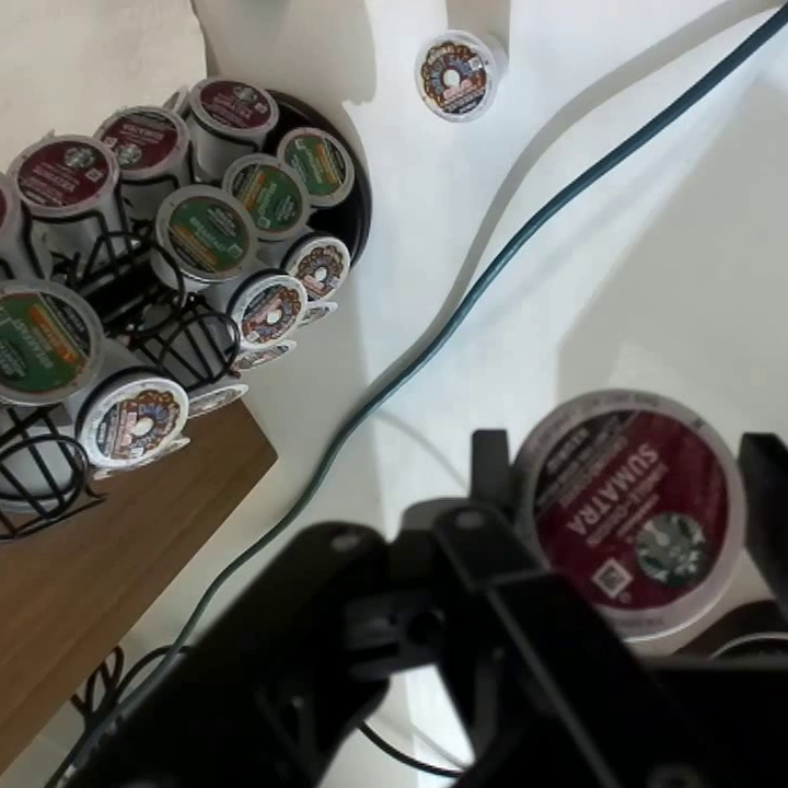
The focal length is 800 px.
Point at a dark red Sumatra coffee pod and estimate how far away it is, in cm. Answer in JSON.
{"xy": [632, 507], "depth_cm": 14.5}
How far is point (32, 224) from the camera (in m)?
0.349
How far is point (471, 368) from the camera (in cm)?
59.2
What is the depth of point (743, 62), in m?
0.437
